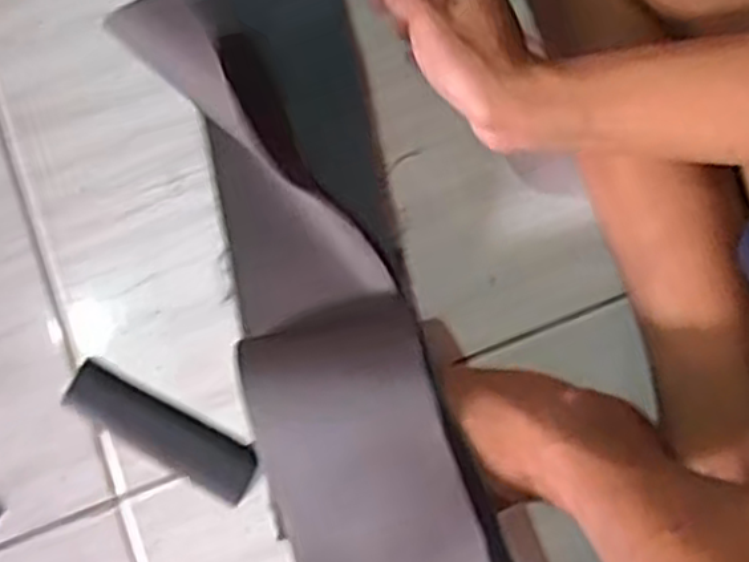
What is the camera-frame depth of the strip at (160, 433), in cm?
57.1
